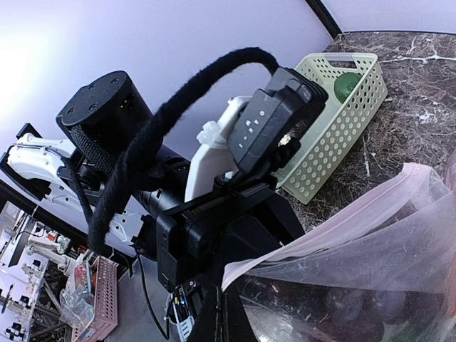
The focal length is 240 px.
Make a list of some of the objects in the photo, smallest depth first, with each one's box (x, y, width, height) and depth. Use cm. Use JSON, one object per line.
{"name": "light green plastic basket", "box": [276, 53, 112, 151], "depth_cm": 34.6}
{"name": "green fruit", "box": [334, 73, 27, 30], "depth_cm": 38.1}
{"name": "pink plastic basket", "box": [72, 256, 46, 86], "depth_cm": 55.3}
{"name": "clear plastic bag", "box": [60, 261, 35, 68], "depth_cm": 57.1}

